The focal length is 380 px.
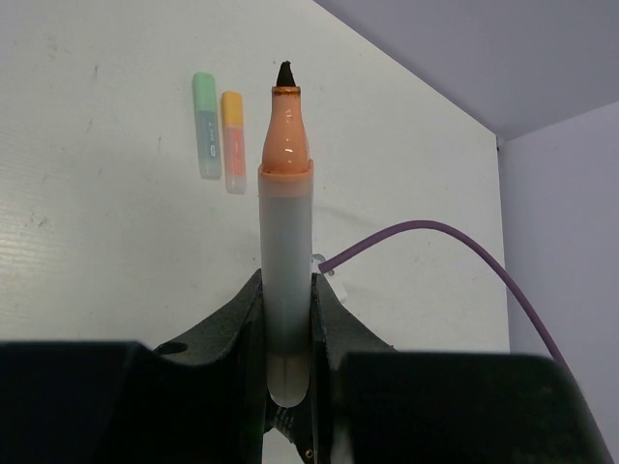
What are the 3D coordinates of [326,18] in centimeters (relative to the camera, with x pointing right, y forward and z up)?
(2.9, 58.4, 33.6)

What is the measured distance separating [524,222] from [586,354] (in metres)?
0.294

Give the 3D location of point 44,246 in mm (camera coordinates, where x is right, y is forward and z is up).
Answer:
(-225, 319, -11)

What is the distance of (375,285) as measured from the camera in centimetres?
55.5

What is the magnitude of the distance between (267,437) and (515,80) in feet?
2.459

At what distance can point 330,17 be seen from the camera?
59.0cm

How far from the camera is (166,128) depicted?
40.2 cm

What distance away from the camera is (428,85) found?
0.739 meters

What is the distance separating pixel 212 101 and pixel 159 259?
184mm

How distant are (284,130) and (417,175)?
0.610 metres

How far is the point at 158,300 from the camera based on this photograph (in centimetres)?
36.8

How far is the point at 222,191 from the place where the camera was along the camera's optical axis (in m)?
0.430

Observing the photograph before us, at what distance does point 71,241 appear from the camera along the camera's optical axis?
0.332 meters

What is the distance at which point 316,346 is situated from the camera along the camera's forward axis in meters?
0.079

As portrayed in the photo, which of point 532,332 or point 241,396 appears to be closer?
point 241,396

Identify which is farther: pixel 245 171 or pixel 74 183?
pixel 245 171

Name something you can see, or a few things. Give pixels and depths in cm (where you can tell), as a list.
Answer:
- purple cable (457, 233)
- orange pen (287, 243): 10.0 cm

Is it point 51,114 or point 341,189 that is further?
point 341,189
